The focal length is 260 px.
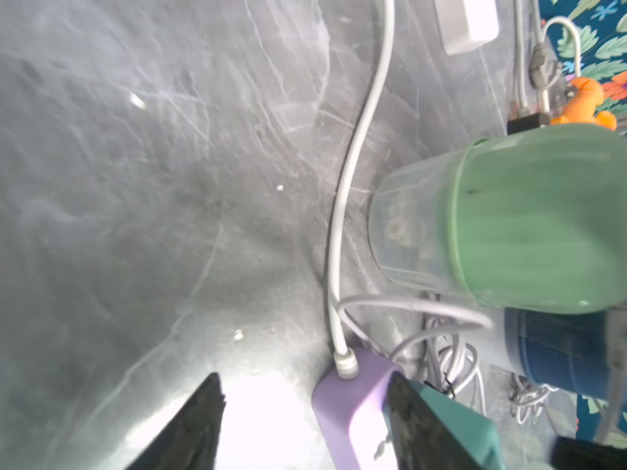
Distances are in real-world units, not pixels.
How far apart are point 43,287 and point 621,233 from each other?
7.93 inches

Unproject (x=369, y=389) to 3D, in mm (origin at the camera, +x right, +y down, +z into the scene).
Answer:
(29, 76, 137)

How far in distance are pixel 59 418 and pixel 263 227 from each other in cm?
9.8

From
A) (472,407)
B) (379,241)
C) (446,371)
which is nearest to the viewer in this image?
(379,241)

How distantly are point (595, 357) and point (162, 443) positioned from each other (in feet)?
0.657

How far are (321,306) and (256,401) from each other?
5.6cm

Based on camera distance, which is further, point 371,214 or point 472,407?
point 472,407

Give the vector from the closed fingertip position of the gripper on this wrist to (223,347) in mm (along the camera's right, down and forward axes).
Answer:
(-41, -2, 26)

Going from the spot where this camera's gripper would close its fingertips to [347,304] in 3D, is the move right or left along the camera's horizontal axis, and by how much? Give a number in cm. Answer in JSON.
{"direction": "right", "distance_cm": 2.2}

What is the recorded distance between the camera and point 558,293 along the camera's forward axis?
0.114 metres

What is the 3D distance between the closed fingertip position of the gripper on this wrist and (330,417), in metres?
0.055

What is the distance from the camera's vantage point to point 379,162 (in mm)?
188

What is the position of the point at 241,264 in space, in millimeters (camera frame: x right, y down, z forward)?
(-35, 14, 128)

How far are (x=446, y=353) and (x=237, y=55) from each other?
0.250 m

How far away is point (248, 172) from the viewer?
0.428 feet

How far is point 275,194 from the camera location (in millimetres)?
139

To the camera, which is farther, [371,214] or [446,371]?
[446,371]

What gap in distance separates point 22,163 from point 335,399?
15.7 centimetres

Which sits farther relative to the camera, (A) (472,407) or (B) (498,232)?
(A) (472,407)

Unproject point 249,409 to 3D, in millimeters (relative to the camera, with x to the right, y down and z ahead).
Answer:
(-31, 80, 127)

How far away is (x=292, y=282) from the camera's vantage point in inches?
5.67

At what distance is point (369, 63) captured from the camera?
185 mm

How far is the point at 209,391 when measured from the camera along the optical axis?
82 mm

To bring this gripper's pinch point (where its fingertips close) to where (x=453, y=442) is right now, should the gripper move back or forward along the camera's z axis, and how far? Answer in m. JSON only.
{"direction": "back", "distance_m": 0.031}

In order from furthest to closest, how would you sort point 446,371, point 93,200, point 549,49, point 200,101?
point 549,49
point 446,371
point 200,101
point 93,200

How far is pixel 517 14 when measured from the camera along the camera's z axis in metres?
0.357

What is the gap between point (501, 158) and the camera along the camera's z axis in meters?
0.126
